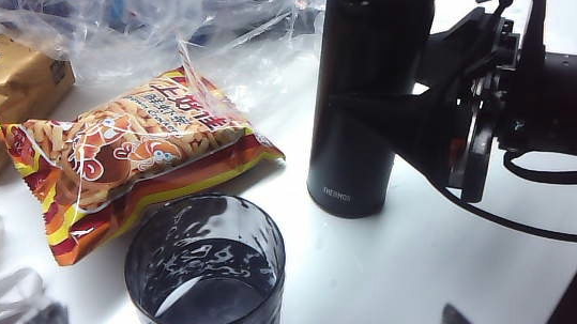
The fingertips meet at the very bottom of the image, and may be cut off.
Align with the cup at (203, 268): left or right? left
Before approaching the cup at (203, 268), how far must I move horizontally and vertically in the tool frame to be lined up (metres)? 0.047 m left, 0.136 m down
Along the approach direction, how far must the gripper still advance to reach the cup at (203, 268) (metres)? 0.150 m
